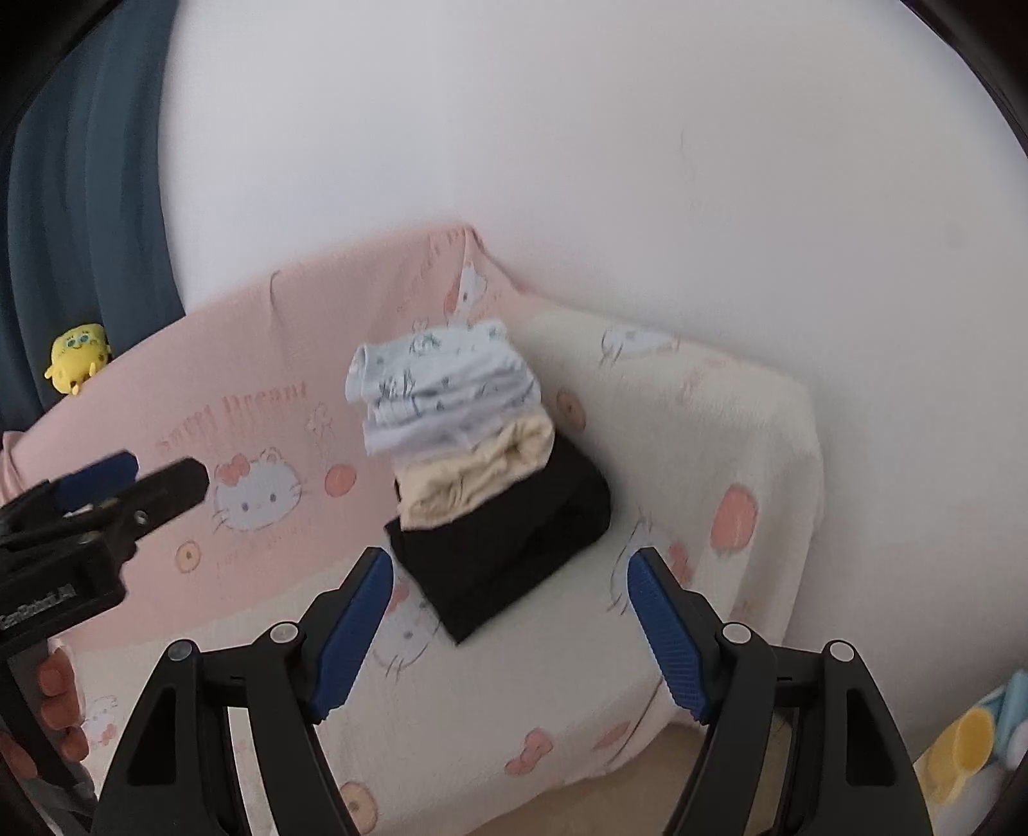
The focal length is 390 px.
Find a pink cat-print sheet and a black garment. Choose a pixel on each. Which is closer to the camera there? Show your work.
Pink cat-print sheet: at (444, 736), depth: about 33.0 cm
Black garment: at (473, 564), depth: about 40.8 cm
Compare the depths: 33.0 < 40.8
Answer: pink cat-print sheet
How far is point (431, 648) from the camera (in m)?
0.417
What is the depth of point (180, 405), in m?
0.530
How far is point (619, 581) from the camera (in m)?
0.421
